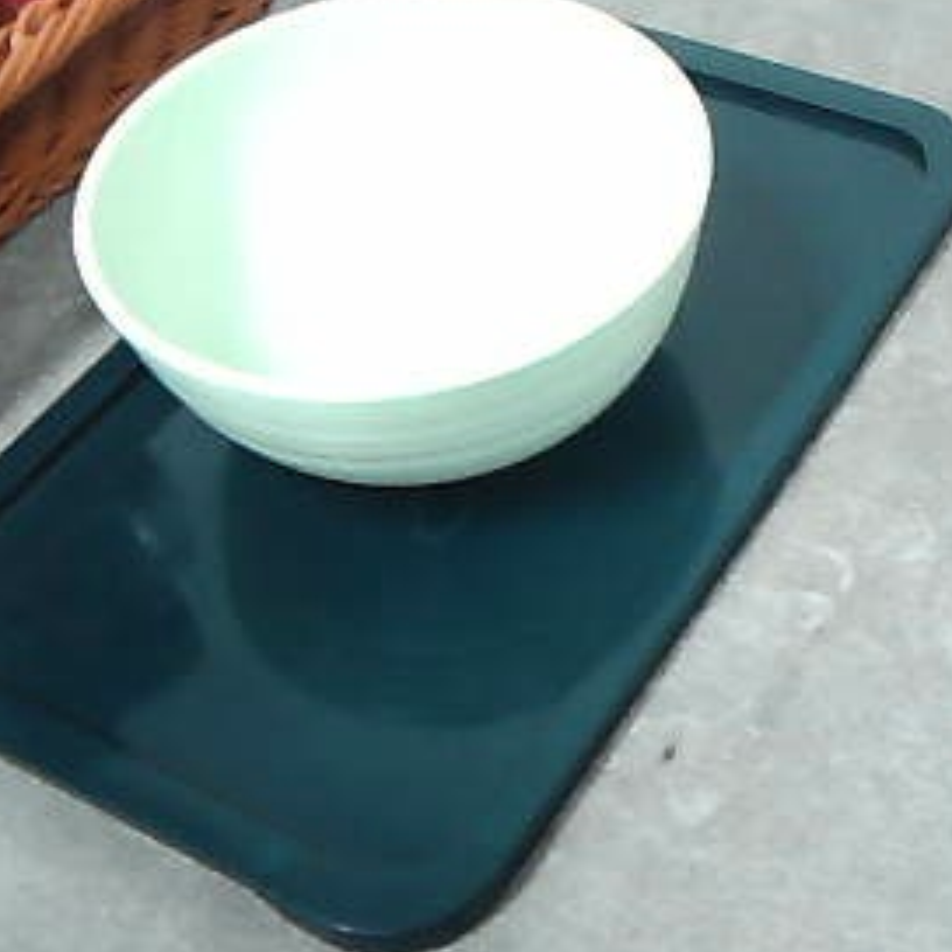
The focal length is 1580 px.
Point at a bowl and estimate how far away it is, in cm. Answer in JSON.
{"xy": [390, 229], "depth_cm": 38.5}
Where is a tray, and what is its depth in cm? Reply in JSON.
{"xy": [344, 691], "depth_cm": 32.9}
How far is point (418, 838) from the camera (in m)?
0.31
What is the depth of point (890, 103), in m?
0.42
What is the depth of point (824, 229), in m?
0.40
